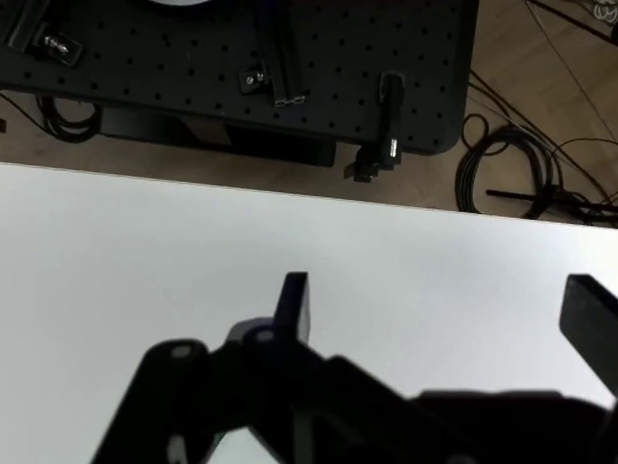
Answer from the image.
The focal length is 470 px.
camera depth of the surface at (x=521, y=236):
23.9 inches
camera depth of the surface at (x=128, y=237):
21.9 inches
camera depth of the surface at (x=22, y=274):
21.6 inches
camera depth of the surface at (x=323, y=350):
22.9 inches
camera depth of the surface at (x=481, y=42):
59.3 inches
camera depth of the surface at (x=393, y=283):
23.1 inches
camera-to-surface at (x=456, y=367) distance:
23.5 inches
